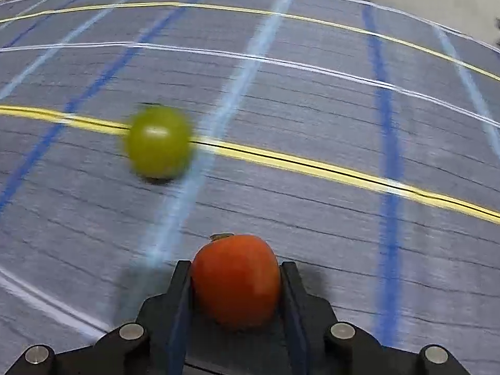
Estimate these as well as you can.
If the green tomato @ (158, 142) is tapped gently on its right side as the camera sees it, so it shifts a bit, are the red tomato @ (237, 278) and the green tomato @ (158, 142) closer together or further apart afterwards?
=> further apart
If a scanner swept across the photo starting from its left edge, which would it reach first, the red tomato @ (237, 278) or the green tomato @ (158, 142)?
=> the green tomato
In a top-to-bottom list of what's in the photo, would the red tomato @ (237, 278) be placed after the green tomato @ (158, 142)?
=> yes
